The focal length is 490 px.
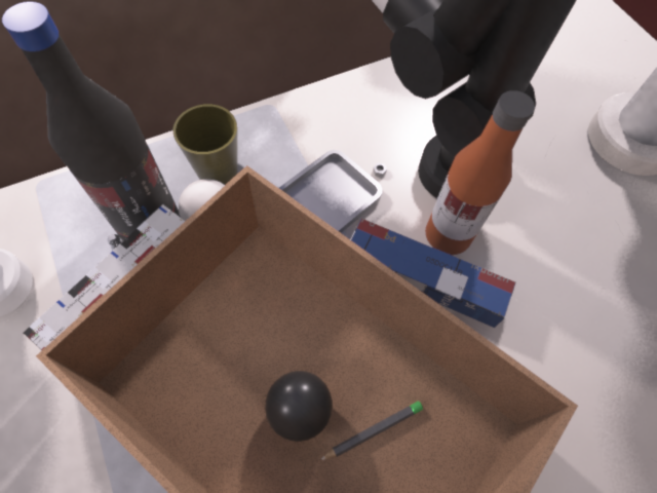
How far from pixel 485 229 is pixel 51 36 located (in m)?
0.499

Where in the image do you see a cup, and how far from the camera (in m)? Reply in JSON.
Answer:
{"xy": [207, 137], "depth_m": 0.628}

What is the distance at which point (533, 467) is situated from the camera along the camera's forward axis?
390 mm

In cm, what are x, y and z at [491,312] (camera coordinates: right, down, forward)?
(17.8, 7.2, 53.6)

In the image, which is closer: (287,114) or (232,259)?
(232,259)

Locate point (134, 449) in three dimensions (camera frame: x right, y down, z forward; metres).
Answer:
(-0.152, 0.160, 0.385)

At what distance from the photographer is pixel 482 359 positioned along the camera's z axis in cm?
45.6

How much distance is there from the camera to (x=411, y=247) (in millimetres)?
568

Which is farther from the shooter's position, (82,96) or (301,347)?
(301,347)

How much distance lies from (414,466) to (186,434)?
0.234 m

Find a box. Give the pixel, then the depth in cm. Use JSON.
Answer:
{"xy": [438, 273], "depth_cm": 55.4}

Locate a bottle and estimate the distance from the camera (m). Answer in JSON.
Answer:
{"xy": [478, 177], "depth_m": 0.472}

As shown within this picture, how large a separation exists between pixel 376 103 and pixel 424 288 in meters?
0.303

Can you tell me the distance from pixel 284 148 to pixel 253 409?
0.344 metres

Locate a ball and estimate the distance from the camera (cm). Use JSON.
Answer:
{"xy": [299, 406], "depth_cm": 45.3}

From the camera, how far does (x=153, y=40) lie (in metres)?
0.801

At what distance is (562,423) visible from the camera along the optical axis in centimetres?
40.4

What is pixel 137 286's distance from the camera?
467 mm

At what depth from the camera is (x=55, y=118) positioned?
1.330ft

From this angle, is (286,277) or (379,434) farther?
(286,277)

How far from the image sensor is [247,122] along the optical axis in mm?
690
